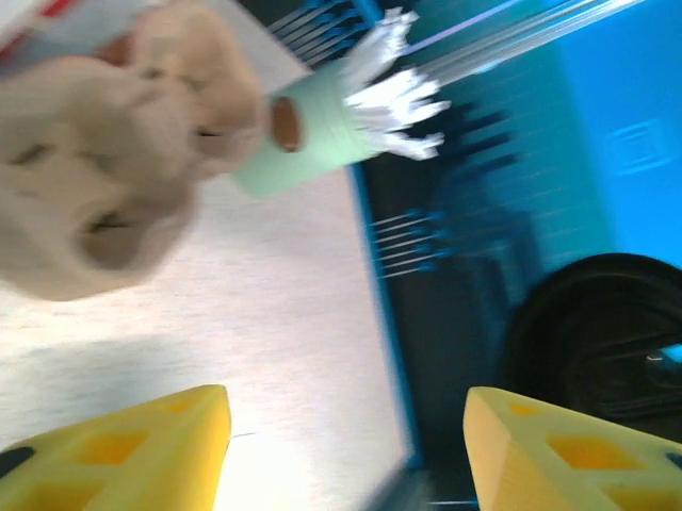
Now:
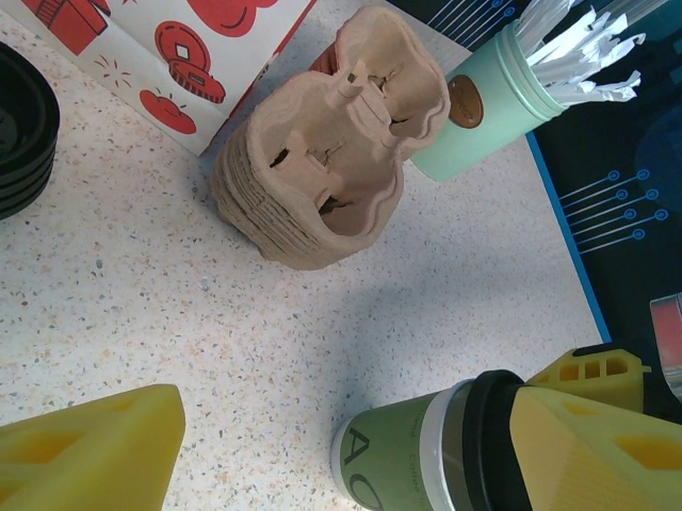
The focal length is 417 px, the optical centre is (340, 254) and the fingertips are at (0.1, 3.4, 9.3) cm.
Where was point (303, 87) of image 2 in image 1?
[72, 76]
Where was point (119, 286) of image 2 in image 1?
out of view
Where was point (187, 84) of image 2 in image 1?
out of view
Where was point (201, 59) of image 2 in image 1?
out of view
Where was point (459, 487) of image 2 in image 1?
out of view
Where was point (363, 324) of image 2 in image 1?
[136, 359]
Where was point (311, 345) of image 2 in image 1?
[59, 387]
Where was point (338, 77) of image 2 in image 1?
[127, 72]
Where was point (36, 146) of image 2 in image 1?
out of view
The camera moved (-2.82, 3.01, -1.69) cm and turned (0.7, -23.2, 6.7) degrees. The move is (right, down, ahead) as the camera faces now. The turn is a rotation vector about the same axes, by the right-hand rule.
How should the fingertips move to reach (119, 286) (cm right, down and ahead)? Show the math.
Match in image 1: out of view, so can't triangulate
Estimated depth ≈ 24.4 cm
Right of the camera ≈ -13.1 cm
Down from the camera ≈ 1.9 cm
From the fingertips = (right, down, depth) - fingertips = (-13.1, 1.9, 24.4) - (0.1, 3.4, 9.3) = (-13.2, -1.5, 15.1) cm
Would closing now pinch that exact spot? no
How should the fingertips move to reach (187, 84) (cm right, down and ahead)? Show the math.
Match in image 1: out of view, so can't triangulate
Estimated depth ≈ 25.8 cm
Right of the camera ≈ -9.6 cm
Down from the camera ≈ -10.7 cm
From the fingertips = (right, down, depth) - fingertips = (-9.6, -10.7, 25.8) - (0.1, 3.4, 9.3) = (-9.7, -14.1, 16.5) cm
Would closing now pinch that exact spot? no
